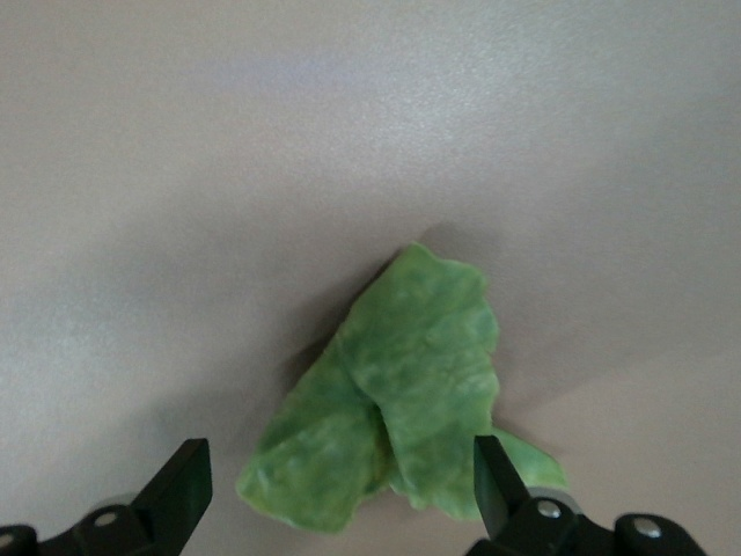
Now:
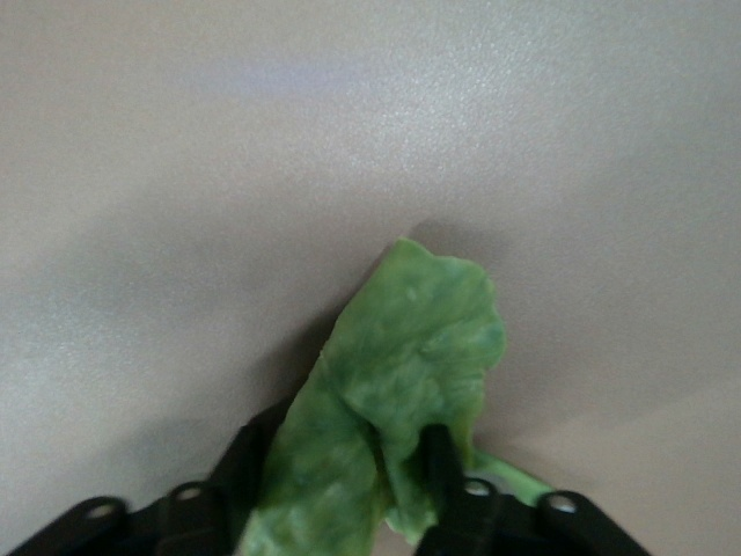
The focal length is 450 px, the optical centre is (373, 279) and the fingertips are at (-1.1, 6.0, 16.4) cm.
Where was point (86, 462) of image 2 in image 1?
[119, 427]
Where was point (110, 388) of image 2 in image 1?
[142, 363]
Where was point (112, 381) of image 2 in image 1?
[144, 357]
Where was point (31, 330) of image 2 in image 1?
[75, 311]
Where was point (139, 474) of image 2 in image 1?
[166, 438]
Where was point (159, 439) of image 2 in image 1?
[183, 408]
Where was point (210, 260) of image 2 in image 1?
[229, 252]
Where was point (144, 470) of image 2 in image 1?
[170, 435]
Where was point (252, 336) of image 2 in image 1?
[266, 318]
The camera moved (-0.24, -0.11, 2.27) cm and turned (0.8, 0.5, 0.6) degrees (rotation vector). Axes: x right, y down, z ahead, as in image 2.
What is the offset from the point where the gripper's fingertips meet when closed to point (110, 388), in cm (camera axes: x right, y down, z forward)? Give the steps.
In image 1: (142, 363)
Lens distortion: small
Corrected for the turn = (142, 363) rotated by (-0.8, -0.5, -0.6) degrees = (137, 372)
Shift in x = 137 - 110 = 27 px
Pixels from centre = 137 - 373 = -236 px
Depth = (focal length * move right - pixels from centre * move ahead) / shift = (450 * (-0.24) - (-236) * 2.27) / 27 = (-108 - (-535.72)) / 27 = 427.72 / 27 = 15.8 cm
Right of the camera = (x - centre x) * depth / focal length = (110 - 373) * 15.8 / 450 = -9.2 cm
Down from the camera = (y - centre y) * depth / focal length = (388 - 279) * 15.8 / 450 = 3.8 cm
Offset = (right, down, depth) - fingertips = (-9.2, 3.8, 15.8) - (-1.1, 6.0, 16.4) = (-8.1, -2.2, -0.6) cm
Between the fingers? no
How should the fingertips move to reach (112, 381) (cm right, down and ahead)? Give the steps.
In image 1: (144, 357)
Lens distortion: small
Corrected for the turn = (144, 357) rotated by (-0.8, -0.5, -0.6) degrees = (139, 366)
Shift in x = 139 - 112 = 27 px
Pixels from centre = 139 - 373 = -234 px
Depth = (focal length * move right - pixels from centre * move ahead) / shift = (450 * (-0.24) - (-234) * 2.27) / 27 = (-108 - (-531.18)) / 27 = 423.18 / 27 = 15.7 cm
Right of the camera = (x - centre x) * depth / focal length = (112 - 373) * 15.7 / 450 = -9.1 cm
Down from the camera = (y - centre y) * depth / focal length = (381 - 279) * 15.7 / 450 = 3.6 cm
Offset = (right, down, depth) - fingertips = (-9.1, 3.6, 15.7) - (-1.1, 6.0, 16.4) = (-8.0, -2.4, -0.7) cm
Between the fingers? no
